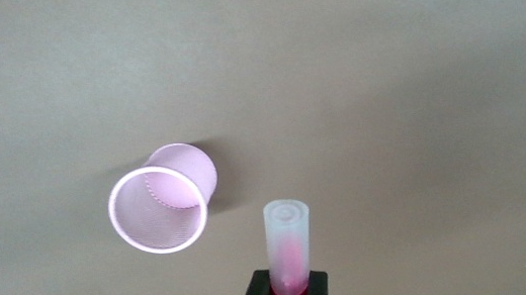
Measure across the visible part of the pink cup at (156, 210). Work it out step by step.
True span ≈ 12.0 cm
Opposite edges: (122, 237), (213, 166)
Span in the image = √((213 − 122)² + (237 − 166)²) = 115 px
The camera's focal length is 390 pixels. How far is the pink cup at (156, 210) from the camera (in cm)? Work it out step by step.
Distance from the camera = focal length × true span / span in the image = 390 × 12.0 / 115 = 40.7 cm
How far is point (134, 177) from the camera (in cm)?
38.9
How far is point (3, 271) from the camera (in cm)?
47.7
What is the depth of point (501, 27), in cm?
44.8
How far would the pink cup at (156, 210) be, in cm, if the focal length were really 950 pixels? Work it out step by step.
Distance from the camera = focal length × true span / span in the image = 950 × 12.0 / 115 = 99.1 cm
